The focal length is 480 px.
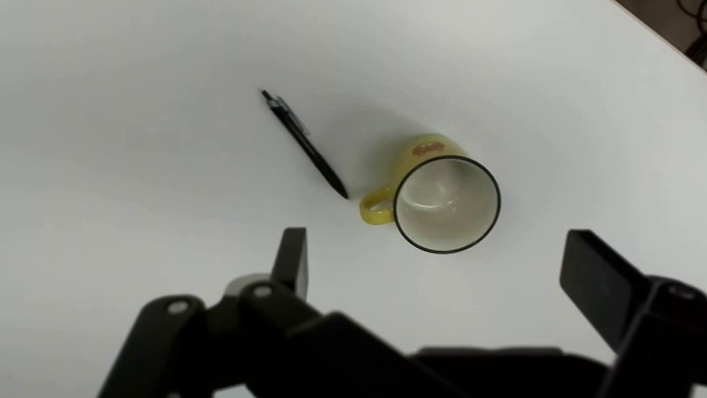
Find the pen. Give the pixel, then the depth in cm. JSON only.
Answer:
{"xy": [307, 145], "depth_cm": 48.6}

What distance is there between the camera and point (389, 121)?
1.591ft

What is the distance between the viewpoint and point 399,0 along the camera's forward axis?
1.440 feet

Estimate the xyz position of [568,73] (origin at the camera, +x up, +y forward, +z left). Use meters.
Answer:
(0.124, 0.472, -0.212)

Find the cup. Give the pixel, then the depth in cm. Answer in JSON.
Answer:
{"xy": [410, 160], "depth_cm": 43.7}

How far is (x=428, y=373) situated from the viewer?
80 mm

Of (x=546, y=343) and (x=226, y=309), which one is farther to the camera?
(x=546, y=343)

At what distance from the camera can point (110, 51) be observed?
44.8 cm

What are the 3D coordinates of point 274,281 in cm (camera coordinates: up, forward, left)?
(-2.1, 12.3, 2.0)

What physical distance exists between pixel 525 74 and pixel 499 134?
64 mm

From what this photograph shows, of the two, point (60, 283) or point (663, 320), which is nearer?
point (663, 320)

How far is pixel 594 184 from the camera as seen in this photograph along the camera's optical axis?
52.0 centimetres

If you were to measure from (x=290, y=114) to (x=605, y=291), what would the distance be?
382 mm

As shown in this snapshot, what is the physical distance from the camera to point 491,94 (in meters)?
0.48

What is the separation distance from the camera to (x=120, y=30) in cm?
44.1

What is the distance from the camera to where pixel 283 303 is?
0.368 feet

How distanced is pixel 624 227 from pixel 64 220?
0.62 m

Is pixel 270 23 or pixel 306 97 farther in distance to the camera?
pixel 306 97

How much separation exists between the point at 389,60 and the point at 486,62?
0.09 meters
